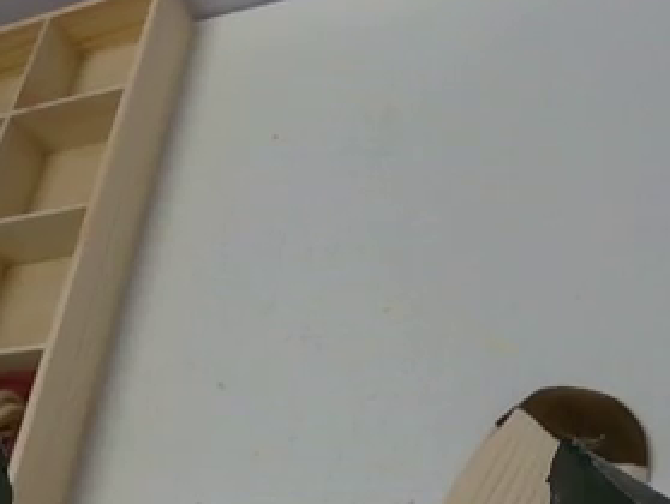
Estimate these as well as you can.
Camera distance of the spot at pixel (183, 147)? 0.698 metres.
Farther one, the spot at pixel (56, 1) or the spot at pixel (416, 406)? The spot at pixel (56, 1).
Tell me how far it is between the spot at pixel (536, 166) and the spot at pixel (459, 363). 0.134 metres.
how far away is the spot at pixel (56, 1) from the spot at pixel (318, 205) 0.353 metres.
What is the depth value of the spot at pixel (459, 363)? 0.501 metres.
Roughly how far is the spot at pixel (183, 147) from the spot at pixel (416, 406) in the actual scene? 0.300 metres.
How far from the camera would you say the spot at pixel (318, 205) is? 0.610 metres.
